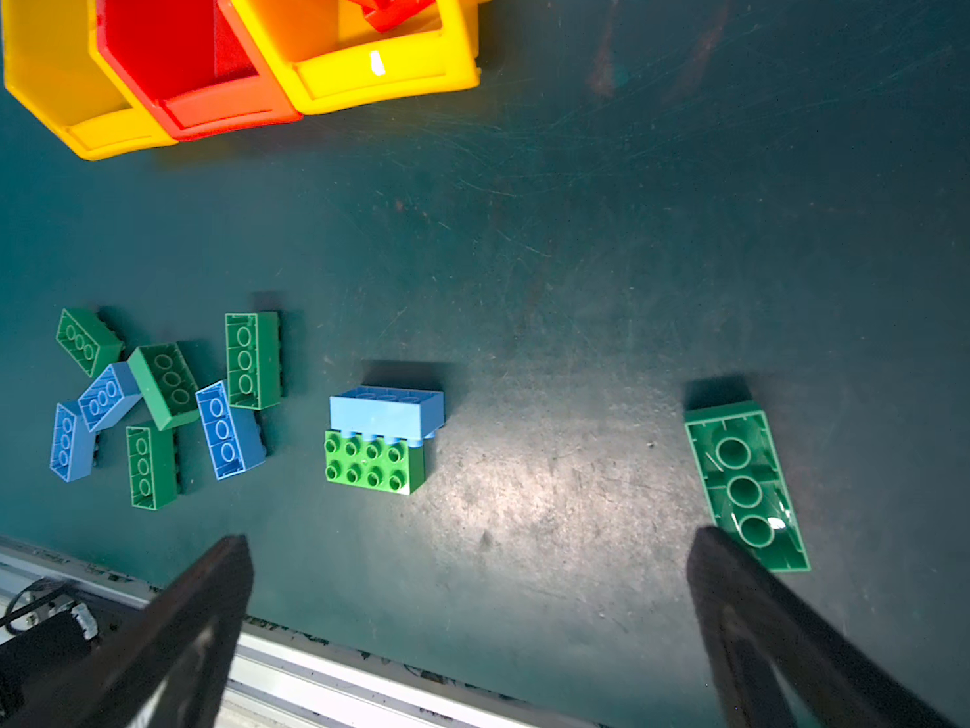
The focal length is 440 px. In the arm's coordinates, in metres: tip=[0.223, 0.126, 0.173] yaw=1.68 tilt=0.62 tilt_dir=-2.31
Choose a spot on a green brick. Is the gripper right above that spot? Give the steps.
Green brick: pixel (729, 432)
Where the gripper would land: (572, 404)
Offset right in the picture ≈ 0.070 m
Offset up in the picture ≈ -0.002 m
Picture right, in the arm's axes = (cos(yaw), sin(yaw)) = (cos(1.68), sin(1.68)) = (-0.109, 0.994)
Picture up, in the arm's axes = (-sin(yaw), cos(yaw)) = (-0.994, -0.109)
Move = offset right × picture right + offset up × picture up = 0.070 × (-0.109, 0.994) + (-0.002) × (-0.994, -0.109) = (-0.006, 0.070) m
Target = tip + move = (0.223, 0.126) + (-0.006, 0.070) = (0.217, 0.196) m
Length of the move = √((-0.006)² + 0.070²) = 0.070 m
Lined up (within 0.02 m)? 0.070 ≥ 0.02, so no
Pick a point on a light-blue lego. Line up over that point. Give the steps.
Light-blue lego: pixel (392, 413)
Where the gripper would land: (572, 404)
Offset right in the picture ≈ -0.095 m
Offset up in the picture ≈ -0.007 m
Picture right, in the arm's axes = (cos(yaw), sin(yaw)) = (cos(1.68), sin(1.68)) = (-0.109, 0.994)
Picture up, in the arm's axes = (-sin(yaw), cos(yaw)) = (-0.994, -0.109)
Move = offset right × picture right + offset up × picture up = -0.095 × (-0.109, 0.994) + (-0.007) × (-0.994, -0.109) = (0.017, -0.094) m
Target = tip + move = (0.223, 0.126) + (0.017, -0.094) = (0.240, 0.032) m
Length of the move = √(0.017² + (-0.094)²) = 0.096 m
Lined up before the move (within 0.02 m)? 0.096 ≥ 0.02, so no
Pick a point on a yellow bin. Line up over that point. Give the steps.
Yellow bin: pixel (339, 65)
Where the gripper would land: (572, 404)
Offset right in the picture ≈ -0.118 m
Offset up in the picture ≈ 0.175 m
Picture right, in the arm's axes = (cos(yaw), sin(yaw)) = (cos(1.68), sin(1.68)) = (-0.109, 0.994)
Picture up, in the arm's axes = (-sin(yaw), cos(yaw)) = (-0.994, -0.109)
Move = offset right × picture right + offset up × picture up = -0.118 × (-0.109, 0.994) + 0.175 × (-0.994, -0.109) = (-0.161, -0.136) m
Target = tip + move = (0.223, 0.126) + (-0.161, -0.136) = (0.062, -0.010) m
Length of the move = √((-0.161)² + (-0.136)²) = 0.211 m
Lined up before the move (within 0.02 m)? 0.211 ≥ 0.02, so no
